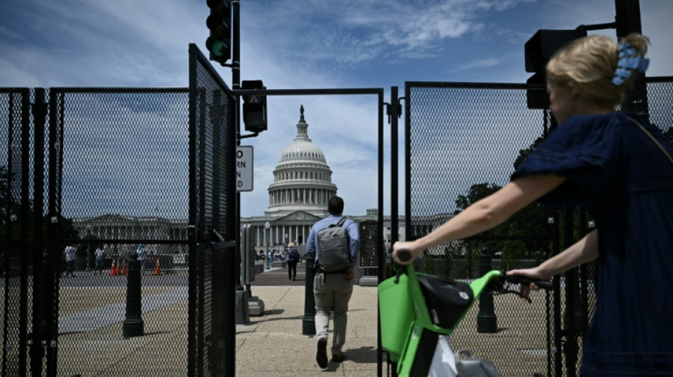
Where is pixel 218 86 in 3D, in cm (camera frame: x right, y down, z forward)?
(-96, -83, 466)

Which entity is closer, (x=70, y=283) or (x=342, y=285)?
(x=70, y=283)

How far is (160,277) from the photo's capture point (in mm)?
5211

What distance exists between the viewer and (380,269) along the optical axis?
15.8 ft

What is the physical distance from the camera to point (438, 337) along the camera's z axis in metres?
2.05

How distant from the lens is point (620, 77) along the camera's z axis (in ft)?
5.89

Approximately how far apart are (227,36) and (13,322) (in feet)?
14.0

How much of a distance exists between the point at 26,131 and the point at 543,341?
6176mm

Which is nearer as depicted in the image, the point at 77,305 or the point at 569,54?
the point at 569,54

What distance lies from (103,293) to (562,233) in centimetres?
493

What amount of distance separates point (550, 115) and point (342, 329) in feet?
12.4

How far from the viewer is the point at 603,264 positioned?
1.82 metres

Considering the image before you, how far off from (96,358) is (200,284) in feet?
11.7

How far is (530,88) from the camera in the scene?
4.76 meters

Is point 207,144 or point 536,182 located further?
point 207,144

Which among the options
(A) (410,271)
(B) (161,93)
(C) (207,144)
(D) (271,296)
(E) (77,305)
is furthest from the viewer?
(D) (271,296)

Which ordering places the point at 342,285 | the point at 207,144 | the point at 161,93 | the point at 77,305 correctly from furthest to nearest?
the point at 342,285 > the point at 77,305 > the point at 161,93 > the point at 207,144

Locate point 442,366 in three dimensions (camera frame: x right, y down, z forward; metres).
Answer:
(0.37, 0.63, 2.02)

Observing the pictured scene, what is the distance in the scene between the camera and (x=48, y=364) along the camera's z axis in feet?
15.9

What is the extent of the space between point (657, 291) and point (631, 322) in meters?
0.12

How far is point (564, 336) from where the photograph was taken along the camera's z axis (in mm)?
4875

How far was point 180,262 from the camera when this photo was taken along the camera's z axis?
5.07 m

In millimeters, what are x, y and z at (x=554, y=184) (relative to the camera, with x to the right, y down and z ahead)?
(681, -13, 1783)
